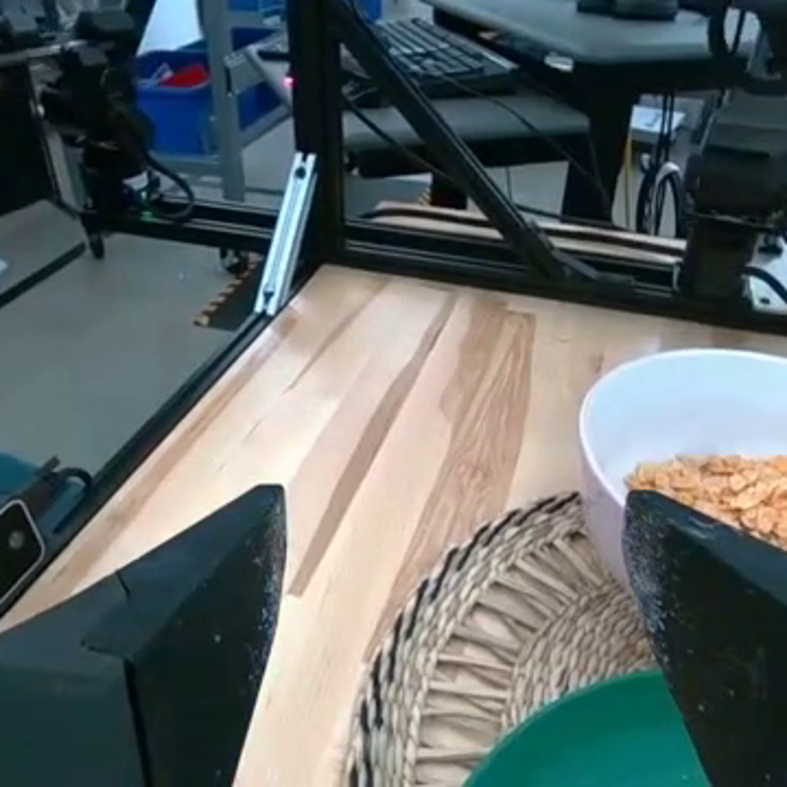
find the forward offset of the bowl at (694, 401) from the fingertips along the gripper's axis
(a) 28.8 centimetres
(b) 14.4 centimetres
(a) 28.8 centimetres
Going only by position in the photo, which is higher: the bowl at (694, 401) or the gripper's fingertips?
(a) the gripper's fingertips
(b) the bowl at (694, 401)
(b) the bowl at (694, 401)
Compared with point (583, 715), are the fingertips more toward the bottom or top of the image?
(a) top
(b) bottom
(a) top
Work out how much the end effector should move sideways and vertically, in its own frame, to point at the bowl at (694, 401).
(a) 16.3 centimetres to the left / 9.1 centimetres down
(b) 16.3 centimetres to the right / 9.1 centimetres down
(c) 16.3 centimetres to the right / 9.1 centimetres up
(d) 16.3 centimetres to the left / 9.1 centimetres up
(b) 16.3 centimetres to the right / 9.1 centimetres down
